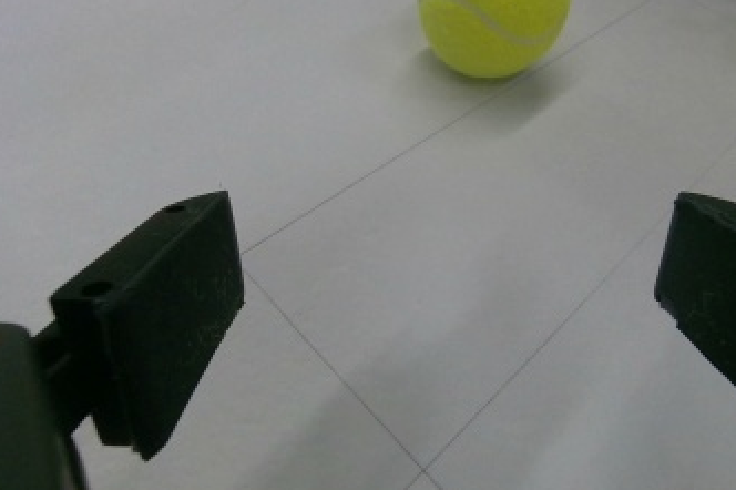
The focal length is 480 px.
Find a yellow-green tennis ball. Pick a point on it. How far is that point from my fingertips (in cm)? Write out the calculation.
Where the fingertips would meet: at (440, 236), depth ≈ 10.8 cm
Yellow-green tennis ball: at (493, 29), depth ≈ 19.1 cm
Forward = object depth - fingertip depth = 19.1 - 10.8 = 8.3 cm
Right of the fingertips ≈ 2.5 cm
Down from the fingertips ≈ -8.6 cm
Distance = √(forward² + right² + down²) = √(8.3² + 2.5² + (-8.6)²) = 12.2 cm
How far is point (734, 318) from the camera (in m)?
0.08
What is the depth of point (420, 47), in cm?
24.3
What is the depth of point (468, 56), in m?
0.20
